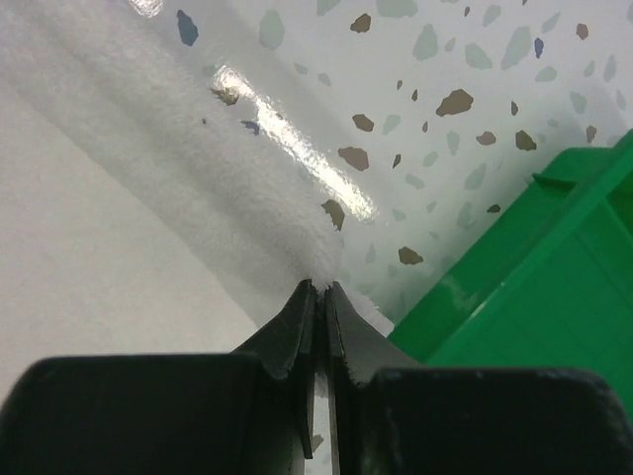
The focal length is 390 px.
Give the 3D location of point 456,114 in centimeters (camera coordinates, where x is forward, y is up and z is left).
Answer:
(23.9, 8.0, -8.1)

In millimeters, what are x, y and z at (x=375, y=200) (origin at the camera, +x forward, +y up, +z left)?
(244, 27, -32)

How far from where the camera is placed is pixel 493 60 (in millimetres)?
234

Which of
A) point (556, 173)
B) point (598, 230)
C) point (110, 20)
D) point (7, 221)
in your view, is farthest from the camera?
point (598, 230)

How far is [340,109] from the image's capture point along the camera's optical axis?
0.729 feet

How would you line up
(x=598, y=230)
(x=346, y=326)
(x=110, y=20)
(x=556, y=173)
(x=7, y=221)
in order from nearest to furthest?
(x=346, y=326), (x=110, y=20), (x=7, y=221), (x=556, y=173), (x=598, y=230)

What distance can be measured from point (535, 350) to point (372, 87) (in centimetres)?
24.3

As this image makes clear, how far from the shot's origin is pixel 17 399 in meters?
0.032

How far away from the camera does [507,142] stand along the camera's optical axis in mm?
253

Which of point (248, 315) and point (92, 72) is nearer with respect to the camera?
point (92, 72)

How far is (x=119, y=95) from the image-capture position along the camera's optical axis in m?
0.173

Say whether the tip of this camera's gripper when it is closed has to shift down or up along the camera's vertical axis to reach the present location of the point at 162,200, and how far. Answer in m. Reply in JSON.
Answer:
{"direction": "up", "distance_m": 0.040}

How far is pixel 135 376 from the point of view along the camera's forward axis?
0.033m

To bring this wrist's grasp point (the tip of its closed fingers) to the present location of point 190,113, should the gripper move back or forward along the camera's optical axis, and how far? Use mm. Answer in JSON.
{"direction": "forward", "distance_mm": 26}

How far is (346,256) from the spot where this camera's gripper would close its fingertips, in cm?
10.3

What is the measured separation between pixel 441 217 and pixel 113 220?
0.199 metres

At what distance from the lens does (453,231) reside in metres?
0.263

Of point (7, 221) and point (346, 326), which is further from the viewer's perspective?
point (7, 221)

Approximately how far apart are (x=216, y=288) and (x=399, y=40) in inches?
7.07

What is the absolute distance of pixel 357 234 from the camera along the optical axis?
24.8cm

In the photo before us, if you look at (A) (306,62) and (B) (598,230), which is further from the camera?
(B) (598,230)

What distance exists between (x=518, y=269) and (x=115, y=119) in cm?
21.6

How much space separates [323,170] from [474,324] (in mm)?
121

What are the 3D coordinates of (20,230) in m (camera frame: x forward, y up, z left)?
(0.203, 0.007, 0.160)

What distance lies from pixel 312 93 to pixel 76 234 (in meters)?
0.150

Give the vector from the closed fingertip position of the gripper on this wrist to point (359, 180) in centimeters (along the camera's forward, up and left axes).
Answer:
(8.8, 5.6, -2.3)

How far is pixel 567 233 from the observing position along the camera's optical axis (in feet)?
0.677
